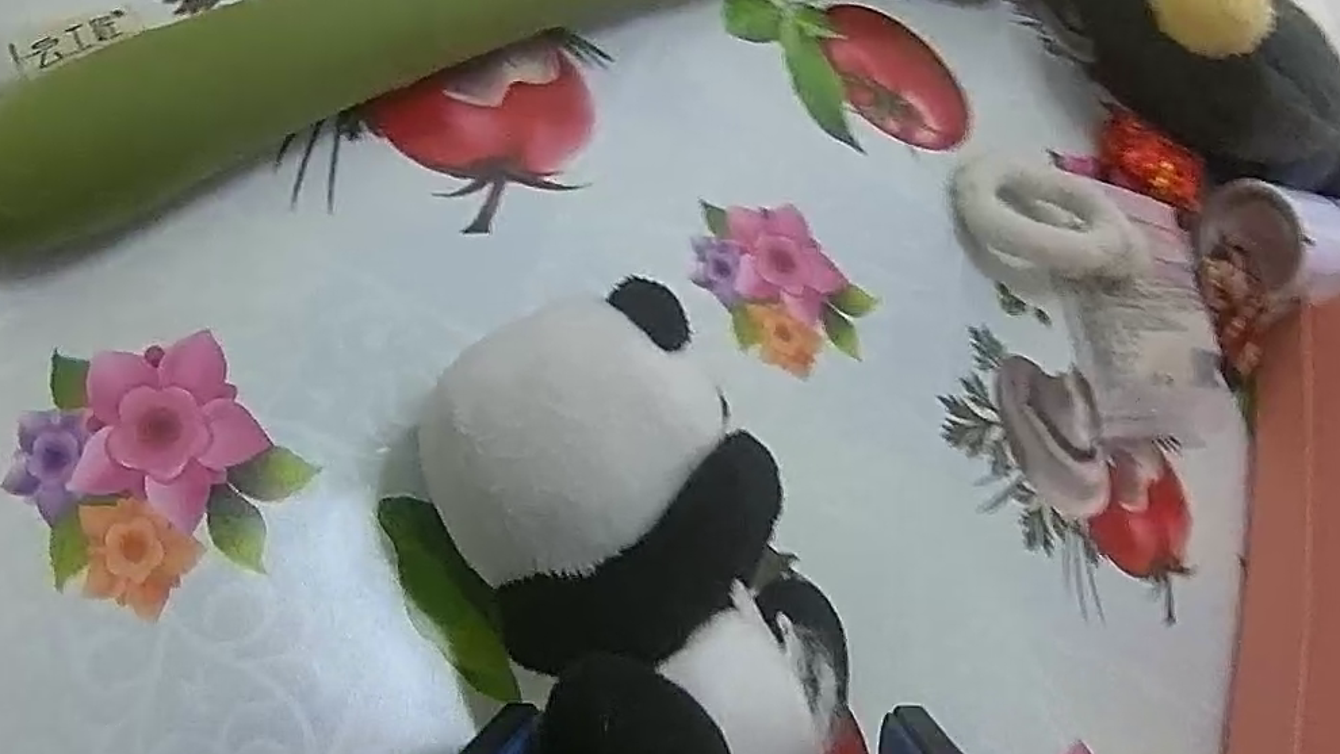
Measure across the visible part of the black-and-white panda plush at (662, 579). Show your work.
True span ≈ 5.0 cm
Edge pixels: (506, 636), (771, 541)
Span in pixels = √((771 - 506)² + (636 - 541)²) = 282 px
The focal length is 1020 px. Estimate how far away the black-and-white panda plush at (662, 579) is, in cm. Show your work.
Depth = focal length × true span / span in pixels = 1020 × 5.0 / 282 = 18.1 cm
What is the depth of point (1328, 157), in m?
0.434
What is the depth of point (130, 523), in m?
0.171
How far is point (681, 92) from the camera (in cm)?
28.9
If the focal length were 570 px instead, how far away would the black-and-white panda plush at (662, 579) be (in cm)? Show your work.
Depth = focal length × true span / span in pixels = 570 × 5.0 / 282 = 10.1 cm
